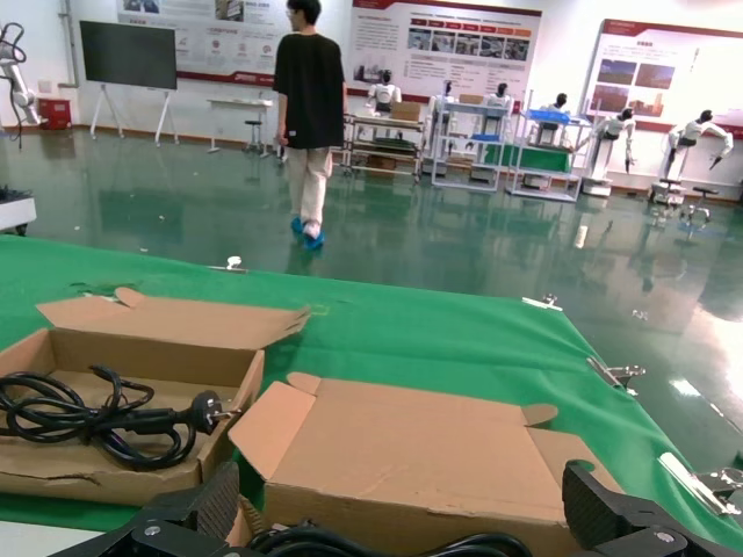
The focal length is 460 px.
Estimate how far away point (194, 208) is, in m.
4.392
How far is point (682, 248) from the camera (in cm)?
492.1
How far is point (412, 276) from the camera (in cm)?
341.0
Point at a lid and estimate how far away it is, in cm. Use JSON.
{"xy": [171, 319], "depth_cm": 62.5}
